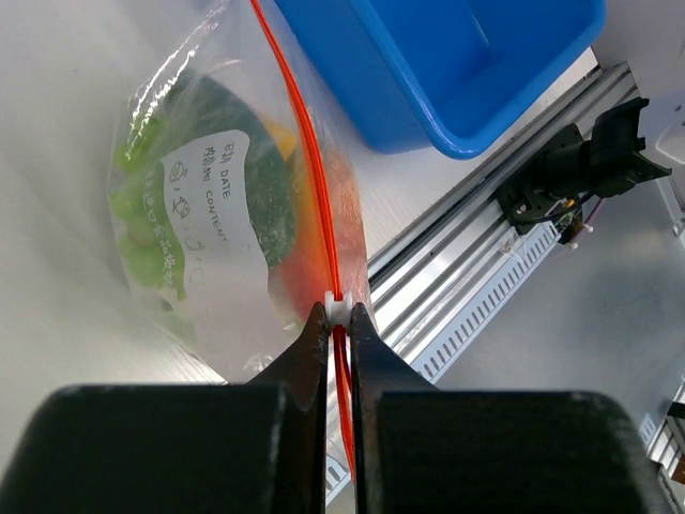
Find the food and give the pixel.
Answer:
[140,246]

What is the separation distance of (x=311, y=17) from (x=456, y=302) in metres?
0.327

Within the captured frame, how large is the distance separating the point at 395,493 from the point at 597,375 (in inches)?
27.18

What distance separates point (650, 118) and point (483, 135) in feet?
0.701

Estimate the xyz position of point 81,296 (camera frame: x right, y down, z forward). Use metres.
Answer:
(-0.190, 0.032, 0.299)

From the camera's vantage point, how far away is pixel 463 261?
1.607 feet

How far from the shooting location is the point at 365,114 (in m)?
0.392

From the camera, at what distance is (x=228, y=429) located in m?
0.032

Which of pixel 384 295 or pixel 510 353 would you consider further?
pixel 510 353

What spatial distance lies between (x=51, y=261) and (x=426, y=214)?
0.353m

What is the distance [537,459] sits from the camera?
0.030 meters

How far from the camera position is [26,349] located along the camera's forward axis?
0.918ft

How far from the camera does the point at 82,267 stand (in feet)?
0.986

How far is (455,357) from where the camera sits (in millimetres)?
470

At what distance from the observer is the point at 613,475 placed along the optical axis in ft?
0.096

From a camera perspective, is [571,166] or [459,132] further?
[571,166]

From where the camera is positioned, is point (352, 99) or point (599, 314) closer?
point (352, 99)

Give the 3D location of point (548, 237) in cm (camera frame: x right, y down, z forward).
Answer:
(28.1, -2.1, 56.5)

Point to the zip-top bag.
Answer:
(204, 205)
